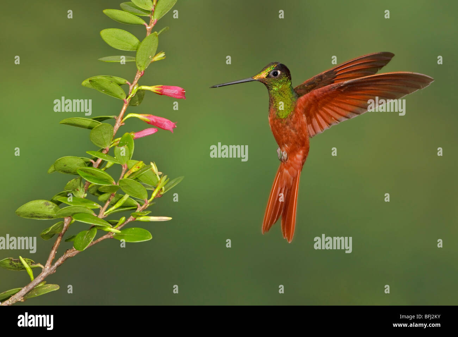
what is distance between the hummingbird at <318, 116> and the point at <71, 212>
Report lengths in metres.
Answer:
0.208 meters
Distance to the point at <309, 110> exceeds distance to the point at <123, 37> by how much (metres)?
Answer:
0.125 meters
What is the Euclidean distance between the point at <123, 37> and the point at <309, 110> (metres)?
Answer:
0.166 meters
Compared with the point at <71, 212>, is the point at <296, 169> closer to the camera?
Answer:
No
